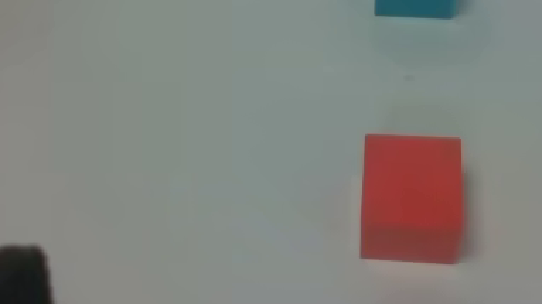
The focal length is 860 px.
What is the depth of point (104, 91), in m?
0.41
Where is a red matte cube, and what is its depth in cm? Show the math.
Position in the image: (412, 207)
Endpoints: (410, 260), (416, 136)
Size in pixels = sqrt((416 - 410)**2 + (260 - 136)**2) = 124 px
Physical size ~ 5.1 cm
Distance = focal length * physical size / size in pixels = 860 * 5.1 / 124 = 35.4 cm
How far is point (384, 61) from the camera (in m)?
0.42
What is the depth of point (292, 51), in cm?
42.7
